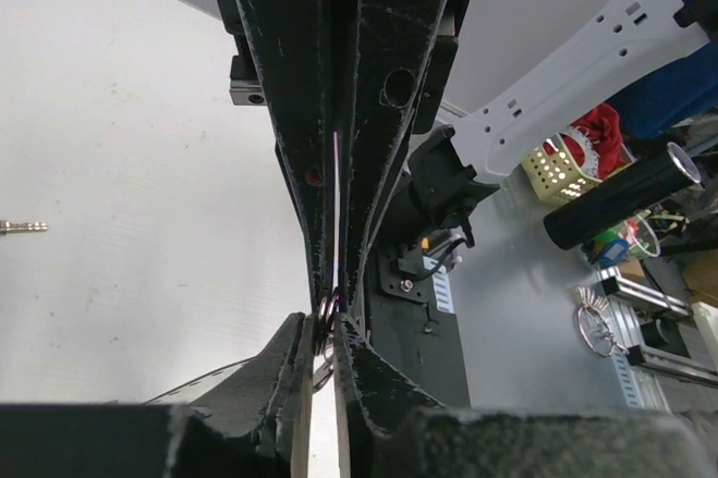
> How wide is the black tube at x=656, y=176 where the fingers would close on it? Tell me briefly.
The black tube at x=656, y=176: about 66 millimetres.
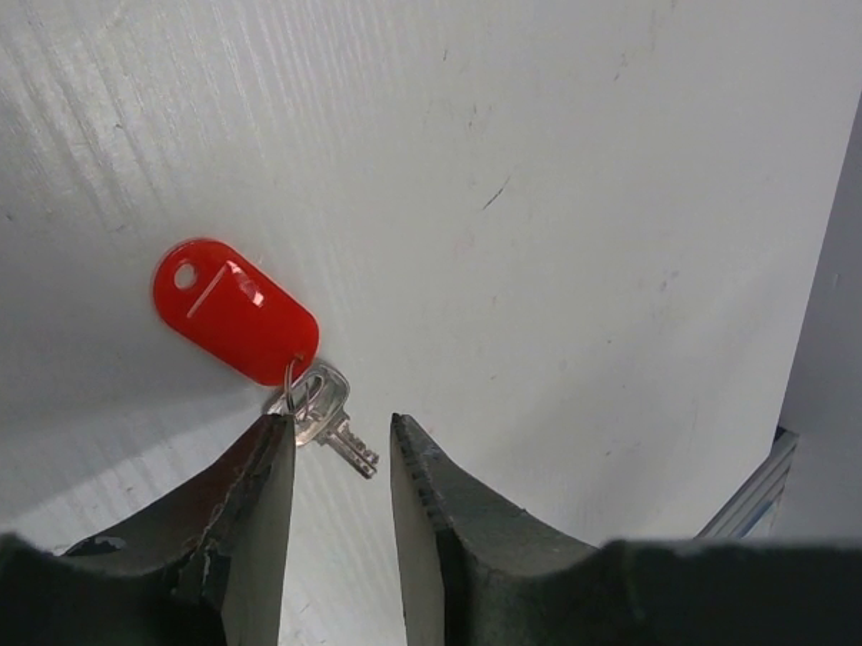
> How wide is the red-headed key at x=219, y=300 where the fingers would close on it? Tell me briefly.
The red-headed key at x=219, y=300: about 22 millimetres.
